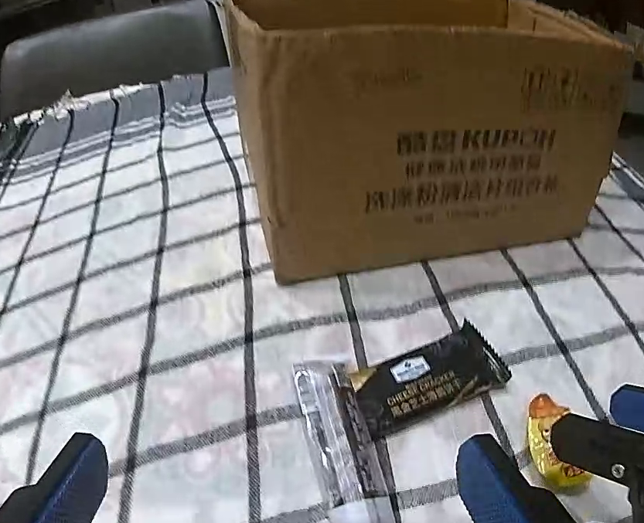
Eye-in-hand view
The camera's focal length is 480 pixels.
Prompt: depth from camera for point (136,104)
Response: 0.554m

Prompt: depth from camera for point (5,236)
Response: 0.344m

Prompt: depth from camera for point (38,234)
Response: 0.343m

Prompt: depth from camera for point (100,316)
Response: 0.269m

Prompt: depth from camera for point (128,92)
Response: 0.593m

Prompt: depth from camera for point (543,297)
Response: 0.277m

